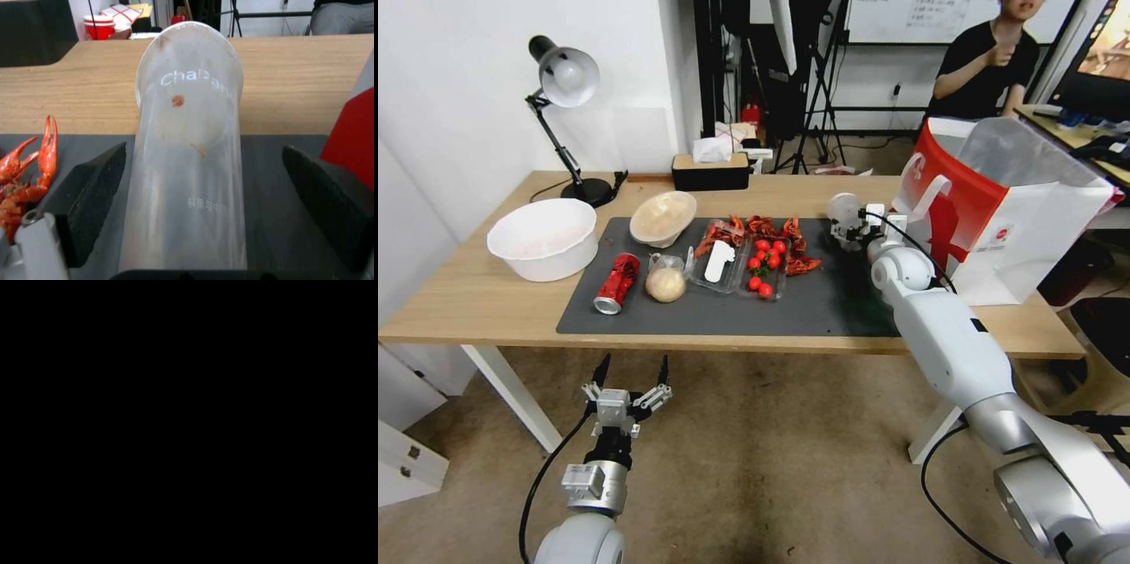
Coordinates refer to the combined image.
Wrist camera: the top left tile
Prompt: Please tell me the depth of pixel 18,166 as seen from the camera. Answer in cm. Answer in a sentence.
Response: Pixel 18,166 appears at a camera distance of 15.8 centimeters.

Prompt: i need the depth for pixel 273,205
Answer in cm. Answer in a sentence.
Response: Relative to the camera, pixel 273,205 sits at a depth of 14.8 centimeters.

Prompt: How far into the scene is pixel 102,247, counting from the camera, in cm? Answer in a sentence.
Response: Looking through the camera, pixel 102,247 is about 13.4 centimeters away.

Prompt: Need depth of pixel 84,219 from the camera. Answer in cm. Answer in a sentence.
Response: Relative to the camera, pixel 84,219 sits at a depth of 7.5 centimeters.

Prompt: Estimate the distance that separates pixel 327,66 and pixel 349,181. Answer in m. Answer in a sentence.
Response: Pixel 349,181 lies at a distance from pixel 327,66 of about 0.273 meters.

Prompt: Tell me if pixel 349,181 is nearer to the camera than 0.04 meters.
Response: no

